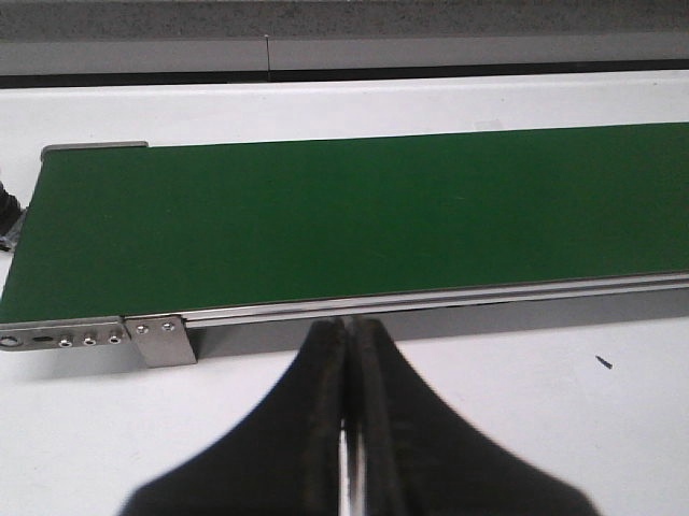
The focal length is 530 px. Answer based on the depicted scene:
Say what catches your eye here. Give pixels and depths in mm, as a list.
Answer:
- belt (355, 215): 384 mm

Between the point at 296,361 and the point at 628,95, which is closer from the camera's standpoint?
the point at 296,361

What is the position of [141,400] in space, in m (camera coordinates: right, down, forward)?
(-0.138, 0.113, 0.361)

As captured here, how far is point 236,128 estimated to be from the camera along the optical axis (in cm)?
53.0

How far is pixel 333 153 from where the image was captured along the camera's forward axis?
0.421 m

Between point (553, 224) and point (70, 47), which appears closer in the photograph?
point (553, 224)

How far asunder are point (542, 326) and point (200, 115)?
0.378 metres

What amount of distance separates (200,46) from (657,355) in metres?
0.495

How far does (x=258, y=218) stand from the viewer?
0.377m

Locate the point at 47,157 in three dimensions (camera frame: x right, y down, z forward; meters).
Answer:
(-0.224, -0.058, 0.402)

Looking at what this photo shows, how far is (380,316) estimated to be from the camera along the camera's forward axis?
0.411 metres

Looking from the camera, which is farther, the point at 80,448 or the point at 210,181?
the point at 210,181

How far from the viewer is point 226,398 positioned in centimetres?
36.5

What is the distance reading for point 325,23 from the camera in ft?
1.723

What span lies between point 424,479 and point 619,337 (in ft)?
1.336

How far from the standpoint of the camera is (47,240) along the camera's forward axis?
0.357 m

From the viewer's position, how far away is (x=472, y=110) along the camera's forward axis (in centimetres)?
56.7

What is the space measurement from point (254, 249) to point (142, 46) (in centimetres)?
29.7
